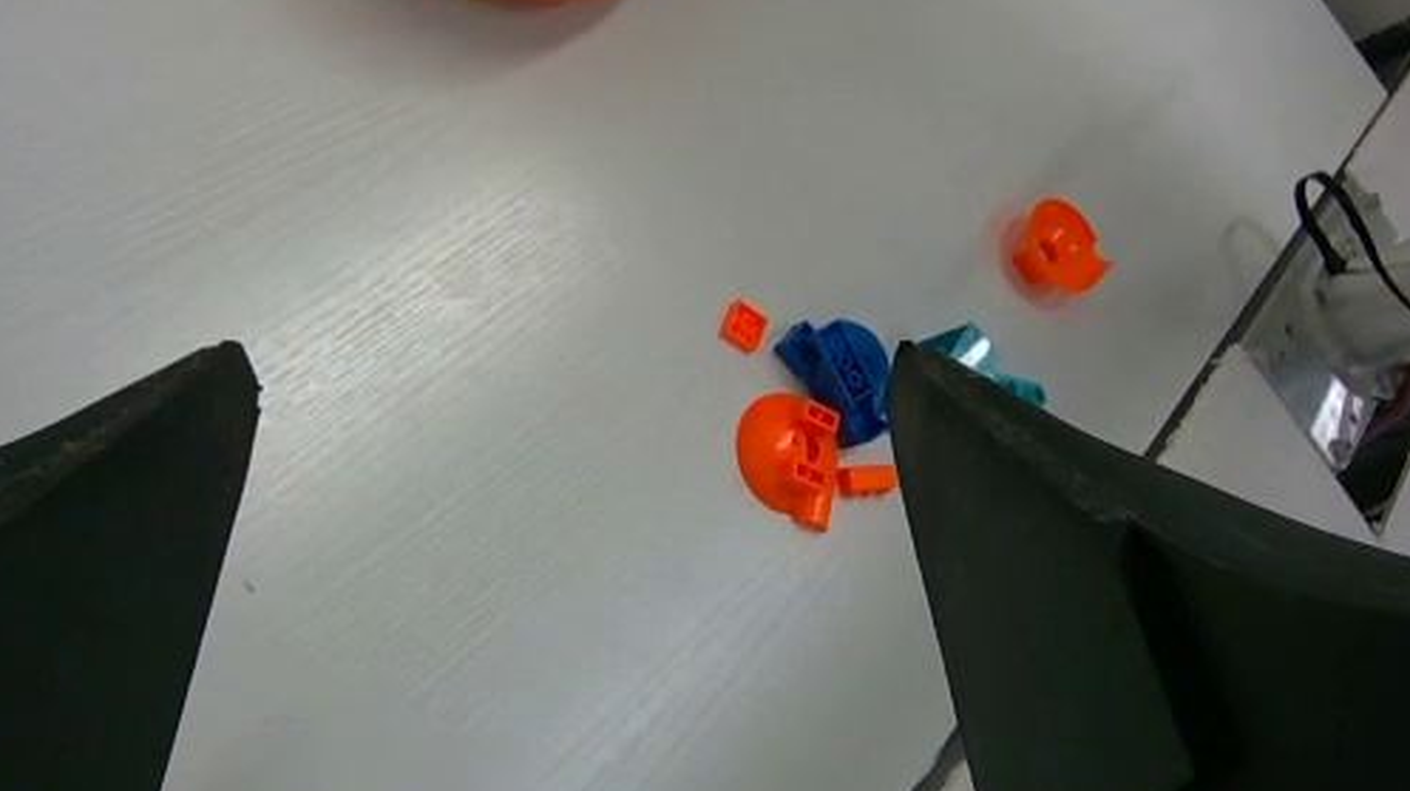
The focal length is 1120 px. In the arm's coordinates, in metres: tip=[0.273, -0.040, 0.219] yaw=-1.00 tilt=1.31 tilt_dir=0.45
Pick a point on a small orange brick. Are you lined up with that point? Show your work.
Small orange brick: pixel (747, 324)
Where the gripper would land if it went straight down: (285, 568)
Offset right in the picture ≈ 0.170 m
Offset up in the picture ≈ 0.101 m
Picture right, in the arm's axes = (cos(yaw), sin(yaw)) = (cos(-1.00), sin(-1.00)) = (0.540, -0.841)
Picture up, in the arm's axes = (-sin(yaw), cos(yaw)) = (0.841, 0.540)
Move = offset right * picture right + offset up * picture up = 0.170 * (0.540, -0.841) + 0.101 * (0.841, 0.540) = (0.177, -0.088) m
Target = tip + move = (0.273, -0.040) + (0.177, -0.088) = (0.450, -0.128) m
Length of the move = sqrt(0.177^2 + (-0.088)^2) = 0.198 m
Lined up (within 0.02 m)? 0.198 >= 0.02, so no
